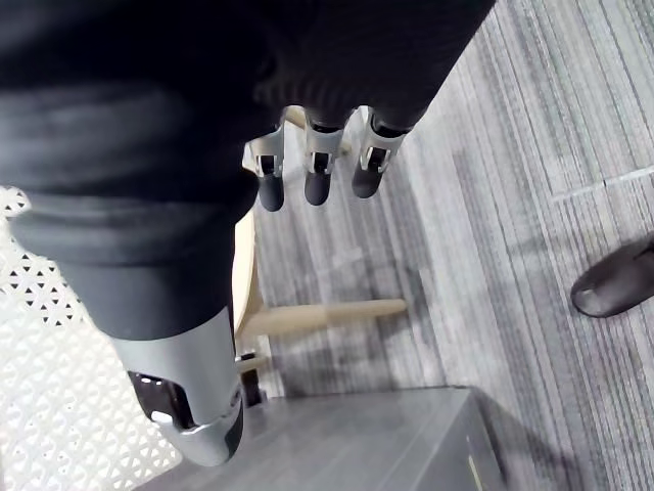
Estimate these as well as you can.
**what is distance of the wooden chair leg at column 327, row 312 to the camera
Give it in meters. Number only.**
0.408

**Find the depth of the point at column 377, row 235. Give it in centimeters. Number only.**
62.6

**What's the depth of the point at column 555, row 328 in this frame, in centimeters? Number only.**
46.0

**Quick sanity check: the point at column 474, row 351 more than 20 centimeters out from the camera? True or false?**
true

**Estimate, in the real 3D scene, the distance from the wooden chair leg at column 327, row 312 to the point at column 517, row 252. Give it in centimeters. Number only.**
32.7

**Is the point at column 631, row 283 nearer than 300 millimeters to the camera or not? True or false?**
false

